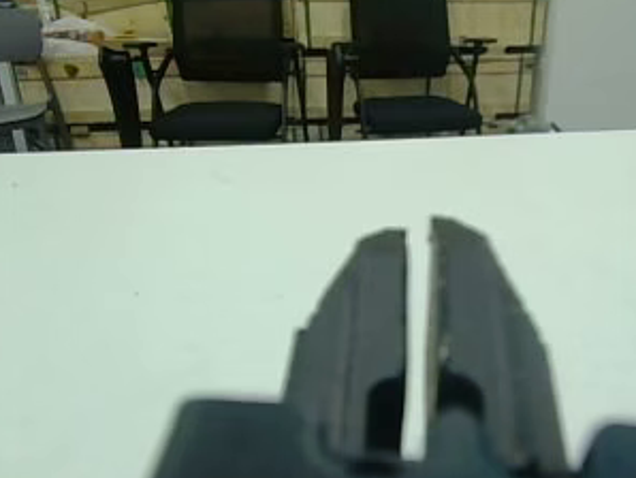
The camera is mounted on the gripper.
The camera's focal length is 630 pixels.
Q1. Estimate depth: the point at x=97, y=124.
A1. 2744 millimetres

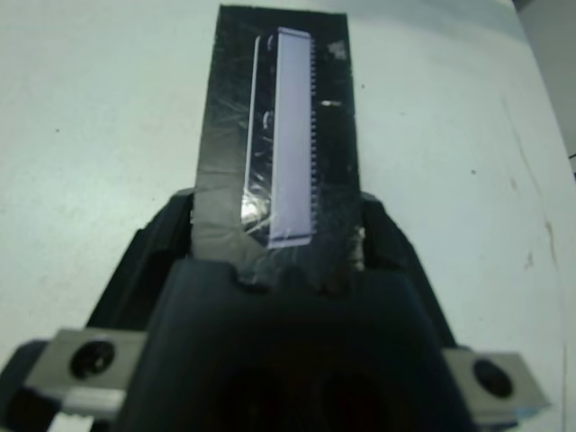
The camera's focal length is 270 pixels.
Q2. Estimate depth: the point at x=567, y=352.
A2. 150 millimetres

